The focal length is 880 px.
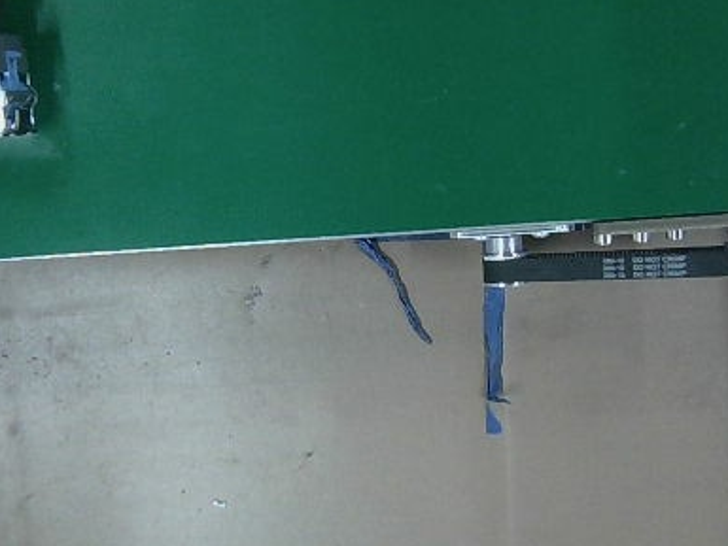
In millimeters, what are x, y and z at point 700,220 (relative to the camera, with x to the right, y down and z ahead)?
(130, -20, 341)

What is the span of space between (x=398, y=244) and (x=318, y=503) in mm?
136

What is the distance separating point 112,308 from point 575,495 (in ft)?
0.811

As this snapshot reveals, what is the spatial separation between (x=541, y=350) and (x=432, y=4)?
0.573 ft

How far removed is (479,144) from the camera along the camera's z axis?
1.138ft

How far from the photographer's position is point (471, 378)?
0.429 metres

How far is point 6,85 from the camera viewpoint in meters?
0.343

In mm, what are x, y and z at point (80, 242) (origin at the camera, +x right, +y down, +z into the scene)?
(-116, -12, 361)

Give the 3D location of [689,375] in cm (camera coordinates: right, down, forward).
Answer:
(15.6, 4.9, 42.2)

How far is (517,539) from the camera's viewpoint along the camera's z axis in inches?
17.14

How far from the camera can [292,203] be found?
0.353m

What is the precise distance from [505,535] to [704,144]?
8.36 inches

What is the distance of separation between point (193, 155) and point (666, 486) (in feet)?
0.898

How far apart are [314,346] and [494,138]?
0.478 ft

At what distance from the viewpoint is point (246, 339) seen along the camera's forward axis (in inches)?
17.14

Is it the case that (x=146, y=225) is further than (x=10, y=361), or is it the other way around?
(x=10, y=361)

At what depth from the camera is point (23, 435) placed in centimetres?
44.8

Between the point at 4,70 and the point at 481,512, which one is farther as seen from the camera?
the point at 481,512

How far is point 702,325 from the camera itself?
1.376 feet

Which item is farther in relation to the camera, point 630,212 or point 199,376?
point 199,376

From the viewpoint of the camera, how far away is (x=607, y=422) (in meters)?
0.427
